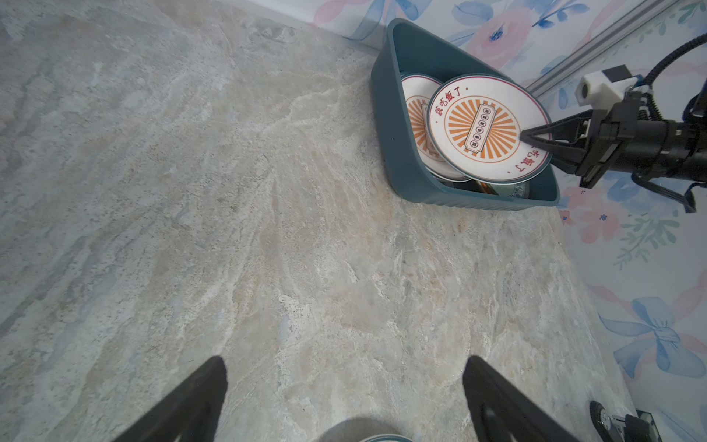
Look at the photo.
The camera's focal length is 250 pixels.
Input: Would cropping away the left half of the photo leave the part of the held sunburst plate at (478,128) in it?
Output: yes
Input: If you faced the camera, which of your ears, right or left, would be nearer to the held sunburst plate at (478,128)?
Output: left
